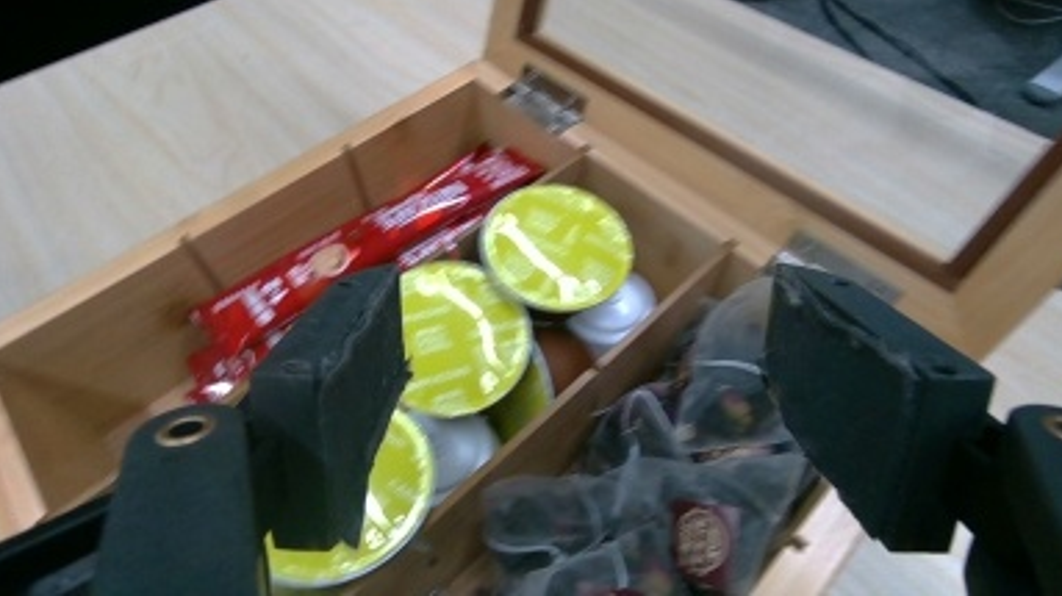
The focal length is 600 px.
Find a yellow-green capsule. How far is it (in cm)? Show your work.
Location: (555, 248)
Opposite edges: (488, 214), (624, 282)
Apparent size = sqrt((624 - 488)^2 + (282 - 214)^2) = 152 px
Physical size: about 5.4 cm
Distance from the camera = focal length * physical size / apparent size = 600 * 5.4 / 152 = 21.3 cm
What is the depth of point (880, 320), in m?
0.073
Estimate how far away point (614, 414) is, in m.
0.203
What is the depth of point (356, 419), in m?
0.074
